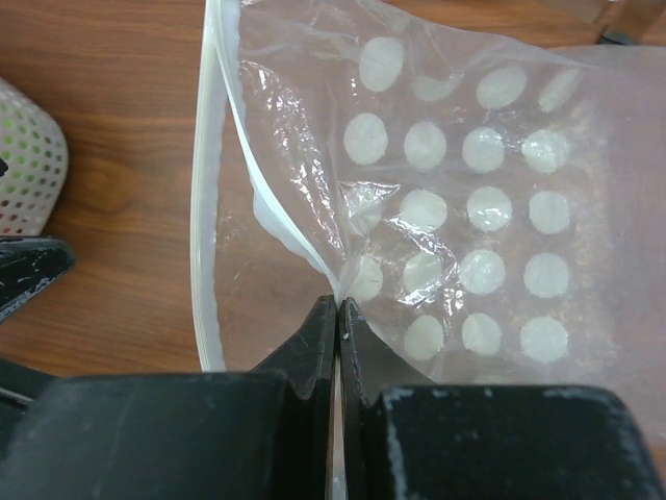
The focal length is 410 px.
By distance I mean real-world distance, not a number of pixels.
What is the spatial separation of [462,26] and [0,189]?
1.149 feet

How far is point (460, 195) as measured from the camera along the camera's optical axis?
0.239 metres

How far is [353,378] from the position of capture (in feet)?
0.261

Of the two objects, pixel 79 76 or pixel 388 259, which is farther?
pixel 79 76

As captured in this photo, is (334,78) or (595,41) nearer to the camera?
(334,78)

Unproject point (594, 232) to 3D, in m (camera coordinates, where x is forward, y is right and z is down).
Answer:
(0.235, 0.147, -0.014)

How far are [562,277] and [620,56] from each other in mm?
146

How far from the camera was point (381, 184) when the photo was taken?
240 millimetres

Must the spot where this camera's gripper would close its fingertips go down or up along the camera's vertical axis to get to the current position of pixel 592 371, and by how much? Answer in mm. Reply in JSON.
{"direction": "down", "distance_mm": 47}

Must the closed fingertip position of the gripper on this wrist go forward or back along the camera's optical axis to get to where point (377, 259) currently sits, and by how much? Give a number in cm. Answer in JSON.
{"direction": "forward", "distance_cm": 8.2}

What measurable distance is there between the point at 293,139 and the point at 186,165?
0.136 m

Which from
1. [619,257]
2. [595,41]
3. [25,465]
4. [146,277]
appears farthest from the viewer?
[146,277]

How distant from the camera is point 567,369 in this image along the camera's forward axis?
9.09 inches

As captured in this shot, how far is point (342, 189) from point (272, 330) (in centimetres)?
11.2

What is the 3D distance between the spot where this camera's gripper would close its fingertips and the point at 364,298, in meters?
0.078

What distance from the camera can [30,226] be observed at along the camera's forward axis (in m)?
0.337

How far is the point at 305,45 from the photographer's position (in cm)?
24.6

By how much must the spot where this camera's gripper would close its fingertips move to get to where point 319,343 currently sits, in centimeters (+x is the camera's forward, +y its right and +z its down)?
(-5.1, -0.4, 0.3)

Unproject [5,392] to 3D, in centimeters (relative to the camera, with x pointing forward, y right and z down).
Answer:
(35.7, -29.7, 12.0)

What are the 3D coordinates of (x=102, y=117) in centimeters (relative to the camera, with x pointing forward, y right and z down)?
(35.4, -20.9, -12.2)

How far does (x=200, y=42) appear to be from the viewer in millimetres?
335

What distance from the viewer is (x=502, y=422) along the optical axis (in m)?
0.031

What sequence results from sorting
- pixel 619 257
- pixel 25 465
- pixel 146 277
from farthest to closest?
pixel 146 277 > pixel 619 257 > pixel 25 465

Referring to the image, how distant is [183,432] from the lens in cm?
3.1

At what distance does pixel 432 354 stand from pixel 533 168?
0.125 m

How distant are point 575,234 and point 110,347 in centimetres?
35.8

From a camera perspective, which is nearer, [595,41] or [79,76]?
[595,41]
